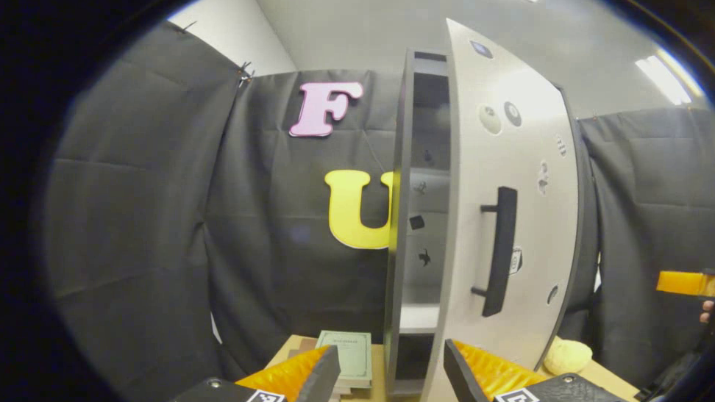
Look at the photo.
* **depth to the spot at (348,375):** 44 centimetres.
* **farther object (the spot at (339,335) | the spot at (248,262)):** The spot at (248,262).
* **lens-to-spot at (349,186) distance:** 87 centimetres.
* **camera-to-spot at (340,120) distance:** 93 centimetres.
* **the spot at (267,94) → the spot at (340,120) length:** 43 centimetres.
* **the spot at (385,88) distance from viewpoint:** 94 centimetres.
